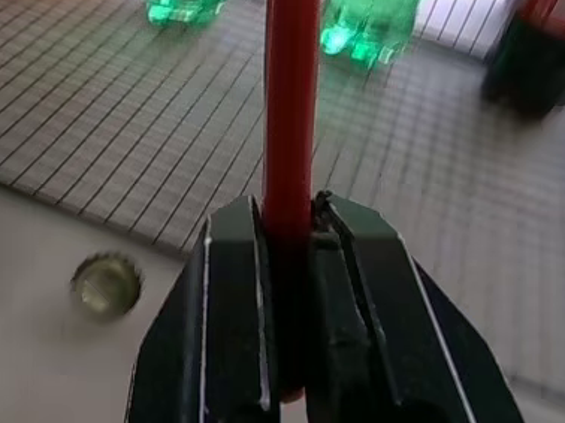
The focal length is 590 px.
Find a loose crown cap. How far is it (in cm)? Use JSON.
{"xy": [105, 283], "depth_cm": 24.2}
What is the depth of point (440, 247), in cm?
27.3
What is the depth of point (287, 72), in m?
0.07
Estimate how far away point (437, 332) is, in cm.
6.4
